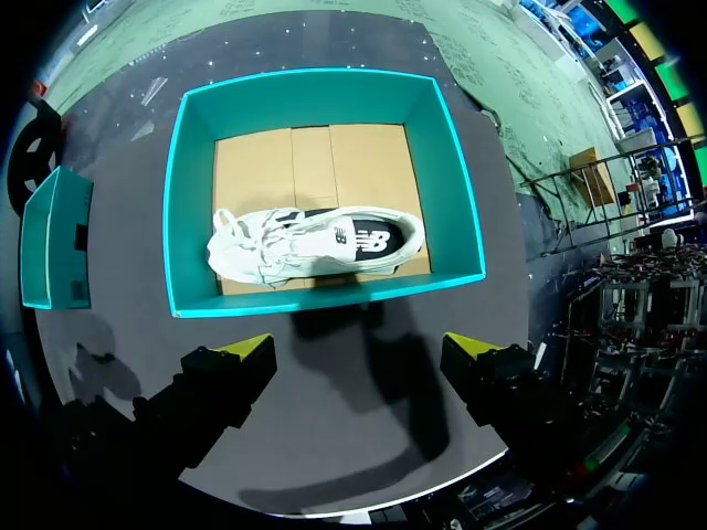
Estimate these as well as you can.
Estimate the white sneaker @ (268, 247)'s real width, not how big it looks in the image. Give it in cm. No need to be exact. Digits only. 7
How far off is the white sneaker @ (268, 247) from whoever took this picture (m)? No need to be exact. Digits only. 0.26
